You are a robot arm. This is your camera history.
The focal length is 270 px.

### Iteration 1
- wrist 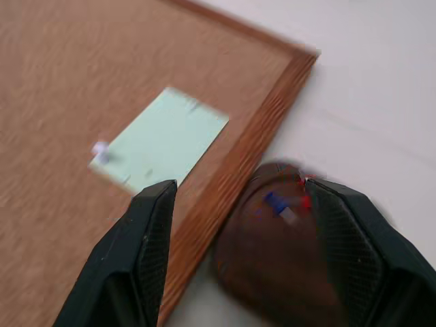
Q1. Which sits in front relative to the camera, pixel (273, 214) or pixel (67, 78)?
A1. pixel (273, 214)

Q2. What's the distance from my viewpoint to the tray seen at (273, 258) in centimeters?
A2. 13.8 cm

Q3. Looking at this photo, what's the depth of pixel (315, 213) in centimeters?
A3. 9.9 cm

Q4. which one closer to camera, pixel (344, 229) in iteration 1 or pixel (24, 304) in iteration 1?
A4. pixel (344, 229) in iteration 1


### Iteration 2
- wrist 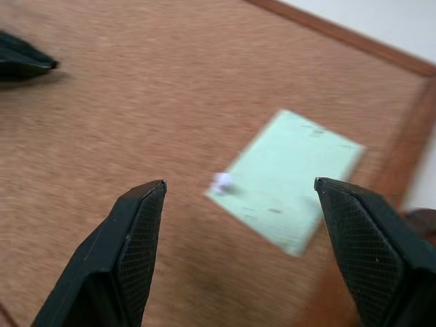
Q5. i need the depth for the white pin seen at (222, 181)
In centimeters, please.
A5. 13.6 cm

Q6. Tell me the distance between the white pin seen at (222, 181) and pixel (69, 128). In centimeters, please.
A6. 9.2 cm

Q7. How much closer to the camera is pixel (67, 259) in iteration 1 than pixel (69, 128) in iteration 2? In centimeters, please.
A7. 2.7 cm

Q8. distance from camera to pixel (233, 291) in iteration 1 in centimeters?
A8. 12.8 cm


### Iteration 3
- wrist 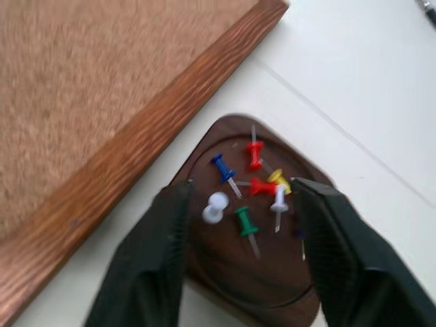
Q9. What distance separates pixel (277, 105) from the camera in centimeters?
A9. 18.1 cm

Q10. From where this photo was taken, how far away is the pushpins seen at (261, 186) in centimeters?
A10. 14.3 cm

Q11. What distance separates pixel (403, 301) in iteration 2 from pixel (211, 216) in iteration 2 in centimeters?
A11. 8.0 cm

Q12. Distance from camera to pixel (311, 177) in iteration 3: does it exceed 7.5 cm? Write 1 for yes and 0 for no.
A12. 1

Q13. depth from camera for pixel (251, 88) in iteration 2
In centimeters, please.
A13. 17.5 cm

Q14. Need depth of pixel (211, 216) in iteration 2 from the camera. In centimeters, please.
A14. 12.6 cm

